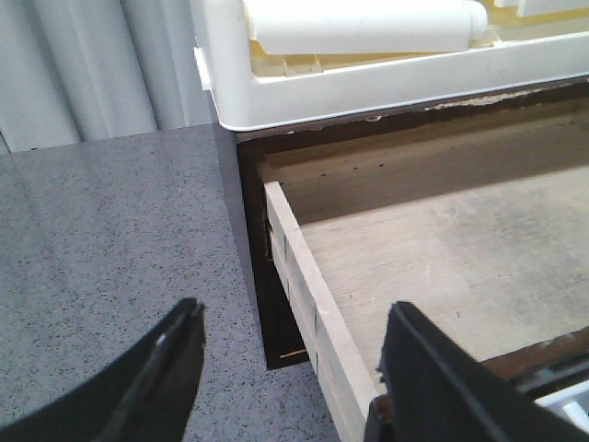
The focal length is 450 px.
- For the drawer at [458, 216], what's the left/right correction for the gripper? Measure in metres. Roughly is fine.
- The left-right offset of the drawer at [458, 216] with respect to the end effector is 0.12 m to the right.
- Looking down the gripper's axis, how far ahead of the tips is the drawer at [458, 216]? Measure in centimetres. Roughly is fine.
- Moving straight along its axis, the tool tip reaches the level of the drawer at [458, 216] after 21 cm.
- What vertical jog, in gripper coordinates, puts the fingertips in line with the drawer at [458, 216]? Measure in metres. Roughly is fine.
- The up/down move of the end effector in its own frame that lines it up with the drawer at [458, 216] is 0.05 m down.
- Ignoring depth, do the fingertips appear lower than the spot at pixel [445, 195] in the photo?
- Yes.
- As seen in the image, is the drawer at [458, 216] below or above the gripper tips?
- In the image, the drawer at [458, 216] is above the gripper tips.
